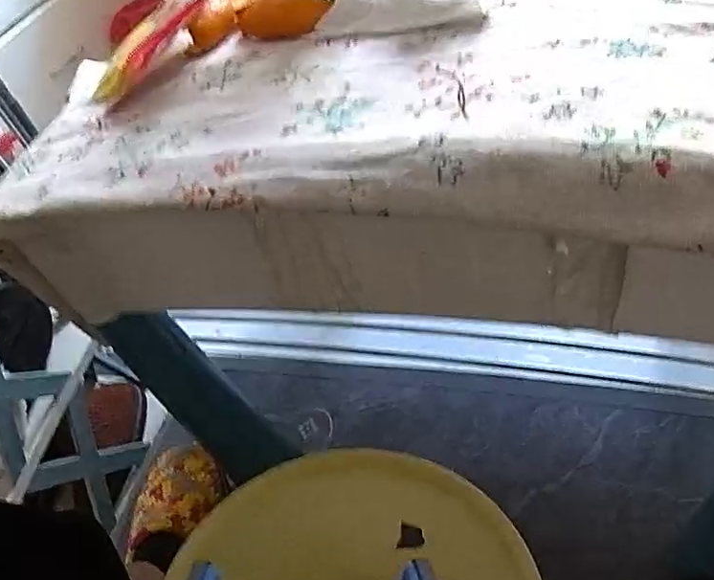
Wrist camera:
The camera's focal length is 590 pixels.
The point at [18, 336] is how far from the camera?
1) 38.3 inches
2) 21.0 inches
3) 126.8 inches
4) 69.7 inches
2
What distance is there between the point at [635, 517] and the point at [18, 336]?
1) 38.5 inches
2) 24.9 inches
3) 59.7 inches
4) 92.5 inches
2
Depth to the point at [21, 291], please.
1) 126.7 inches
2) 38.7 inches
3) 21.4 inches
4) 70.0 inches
3
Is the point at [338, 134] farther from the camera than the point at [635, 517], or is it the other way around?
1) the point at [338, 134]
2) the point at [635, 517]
2
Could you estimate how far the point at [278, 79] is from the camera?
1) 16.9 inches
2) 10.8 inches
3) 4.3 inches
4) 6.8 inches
2
